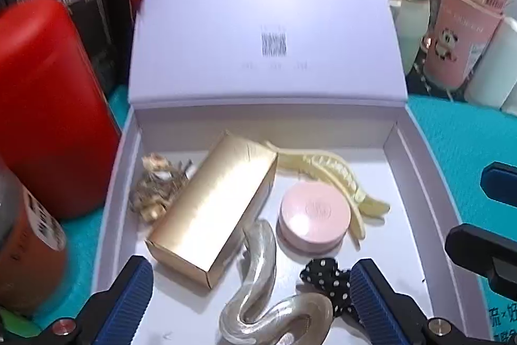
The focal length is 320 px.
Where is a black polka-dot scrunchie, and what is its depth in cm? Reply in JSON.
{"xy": [321, 274], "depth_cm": 18.8}
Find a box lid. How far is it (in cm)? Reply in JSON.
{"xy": [265, 2], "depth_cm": 23.9}
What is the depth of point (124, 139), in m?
0.210
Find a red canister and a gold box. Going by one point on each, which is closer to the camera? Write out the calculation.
Red canister: at (22, 83), depth ≈ 14.3 cm
Gold box: at (195, 238), depth ≈ 18.6 cm
Comparison: 14.3 < 18.6
Answer: red canister
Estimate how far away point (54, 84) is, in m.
0.162
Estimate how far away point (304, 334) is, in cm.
15.3
